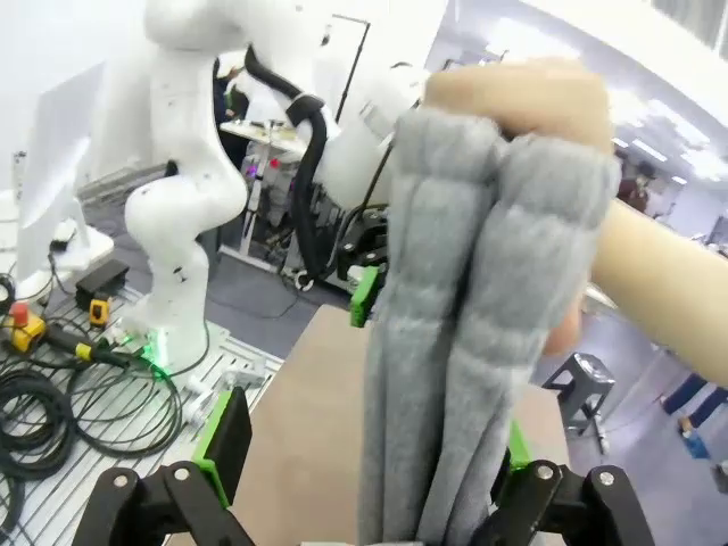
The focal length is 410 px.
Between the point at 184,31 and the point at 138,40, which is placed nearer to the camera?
the point at 184,31

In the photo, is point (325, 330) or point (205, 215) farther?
point (325, 330)

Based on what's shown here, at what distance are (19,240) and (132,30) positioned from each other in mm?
2719

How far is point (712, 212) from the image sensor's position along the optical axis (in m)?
4.663

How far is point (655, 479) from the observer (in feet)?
6.038

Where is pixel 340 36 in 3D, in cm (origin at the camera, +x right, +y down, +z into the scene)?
(-14.6, -146.9, 217.0)

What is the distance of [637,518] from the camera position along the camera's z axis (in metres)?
0.070

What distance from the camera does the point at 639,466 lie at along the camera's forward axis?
6.278ft

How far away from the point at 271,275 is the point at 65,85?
2076mm

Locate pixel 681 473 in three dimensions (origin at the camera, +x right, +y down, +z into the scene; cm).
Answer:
(207.7, 125.4, 191.3)

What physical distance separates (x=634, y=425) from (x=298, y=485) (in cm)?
270.1

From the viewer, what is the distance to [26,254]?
57.9 cm

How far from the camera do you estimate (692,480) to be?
1872 millimetres

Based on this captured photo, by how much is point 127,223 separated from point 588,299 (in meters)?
1.747

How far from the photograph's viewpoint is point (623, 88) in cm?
378.3

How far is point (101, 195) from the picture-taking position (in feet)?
9.002

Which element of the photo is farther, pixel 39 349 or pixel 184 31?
pixel 39 349

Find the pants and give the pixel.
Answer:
(455, 340)
